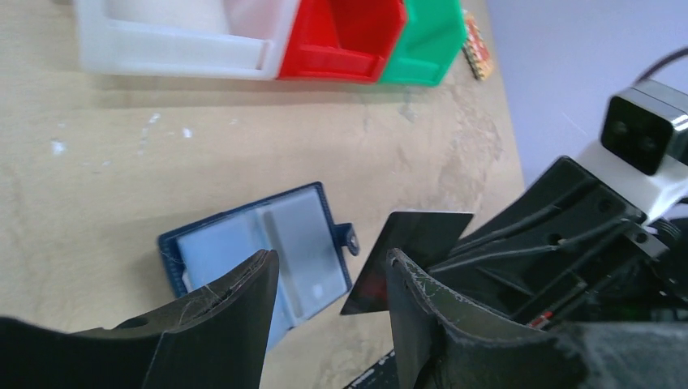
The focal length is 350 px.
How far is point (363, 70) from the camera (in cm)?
32.4
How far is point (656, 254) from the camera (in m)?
0.186
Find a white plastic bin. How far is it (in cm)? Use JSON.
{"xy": [199, 38], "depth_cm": 20.5}
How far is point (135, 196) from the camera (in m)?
0.211
